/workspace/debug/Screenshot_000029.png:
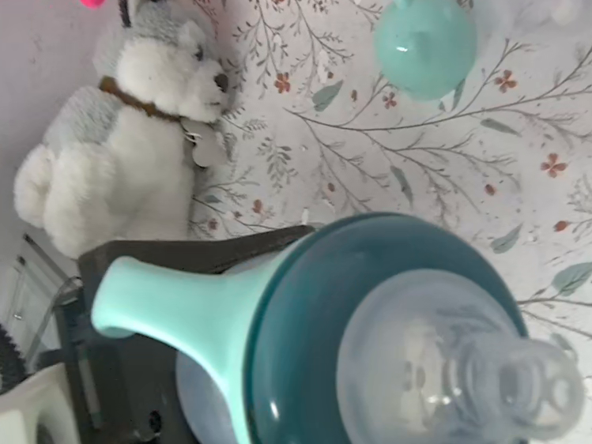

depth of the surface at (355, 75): The depth is 0.422m.
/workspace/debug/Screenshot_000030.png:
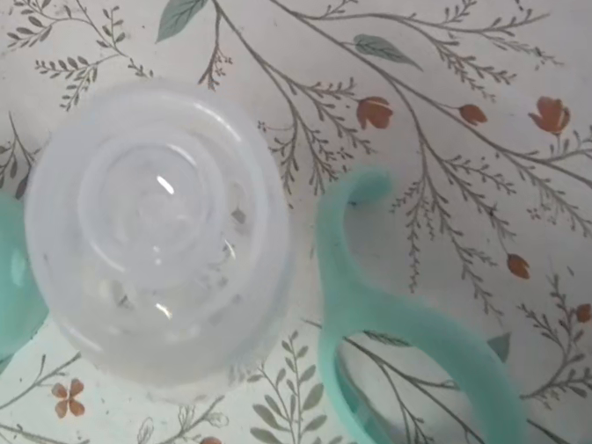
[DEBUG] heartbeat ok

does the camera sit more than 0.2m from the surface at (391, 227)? Yes.
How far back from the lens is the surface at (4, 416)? Depth: 0.225m.
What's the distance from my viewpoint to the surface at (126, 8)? 0.266m.
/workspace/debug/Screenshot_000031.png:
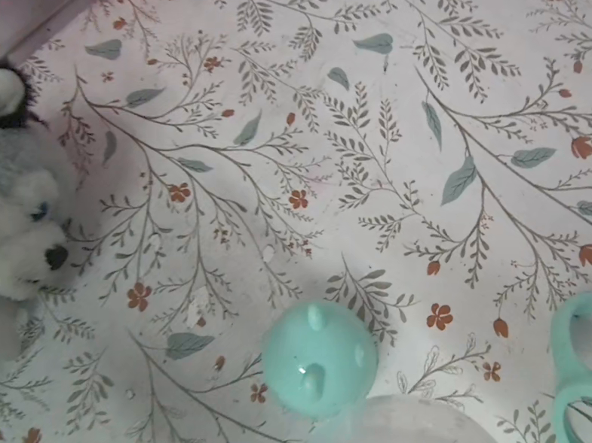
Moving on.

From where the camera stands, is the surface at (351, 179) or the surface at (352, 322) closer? That's the surface at (352, 322).
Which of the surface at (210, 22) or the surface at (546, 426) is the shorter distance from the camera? The surface at (546, 426) is nearer the lens.
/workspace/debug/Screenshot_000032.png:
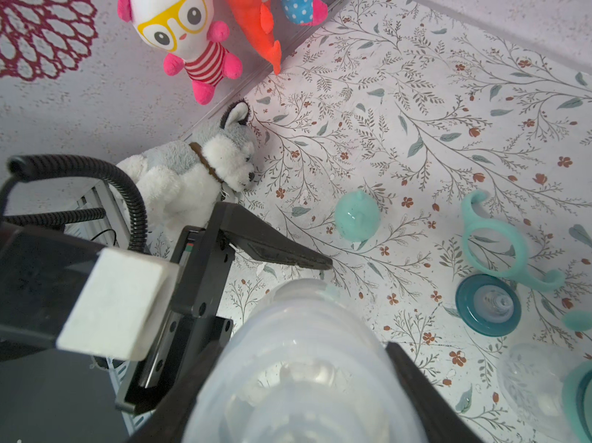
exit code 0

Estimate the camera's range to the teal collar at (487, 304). The camera is 0.279m from the teal collar at (487, 304).
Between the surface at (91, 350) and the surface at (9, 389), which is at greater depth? Looks like the surface at (9, 389).
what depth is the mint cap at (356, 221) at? 0.336m.
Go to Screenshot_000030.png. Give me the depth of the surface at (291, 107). Somewhere near 0.270m.
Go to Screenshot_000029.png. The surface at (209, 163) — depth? Approximately 0.488m.
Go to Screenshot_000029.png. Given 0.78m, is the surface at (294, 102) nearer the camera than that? Yes.
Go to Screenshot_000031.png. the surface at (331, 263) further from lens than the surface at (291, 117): No.
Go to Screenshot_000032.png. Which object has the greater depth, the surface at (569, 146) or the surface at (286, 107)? It would be the surface at (286, 107).
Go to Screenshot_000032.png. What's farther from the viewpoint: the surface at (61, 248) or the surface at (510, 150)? The surface at (510, 150) is further away.
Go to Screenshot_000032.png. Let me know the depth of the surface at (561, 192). The depth is 0.321m.
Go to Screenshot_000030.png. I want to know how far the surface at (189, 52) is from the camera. The depth is 0.267m.
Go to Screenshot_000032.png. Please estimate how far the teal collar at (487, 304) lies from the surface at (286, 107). Roughly 0.443m.
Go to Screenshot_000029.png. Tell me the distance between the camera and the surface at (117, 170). Close to 0.456m.
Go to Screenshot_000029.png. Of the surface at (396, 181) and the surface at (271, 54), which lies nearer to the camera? Pretty sure it's the surface at (396, 181).
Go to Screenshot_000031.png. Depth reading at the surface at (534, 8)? 0.378m.
